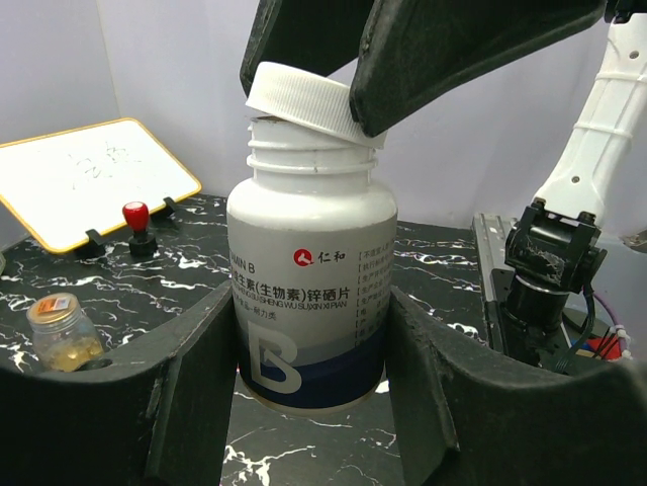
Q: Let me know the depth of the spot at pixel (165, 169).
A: ~74.5 centimeters
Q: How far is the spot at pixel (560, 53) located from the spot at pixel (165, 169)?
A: ~68.1 centimeters
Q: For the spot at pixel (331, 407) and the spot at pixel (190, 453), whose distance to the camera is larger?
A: the spot at pixel (331, 407)
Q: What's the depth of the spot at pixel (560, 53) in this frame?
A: ~57.9 centimeters
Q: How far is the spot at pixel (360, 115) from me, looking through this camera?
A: ~9.1 centimeters
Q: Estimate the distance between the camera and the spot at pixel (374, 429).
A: ~35.5 centimeters
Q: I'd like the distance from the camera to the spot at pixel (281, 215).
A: ~9.8 centimeters
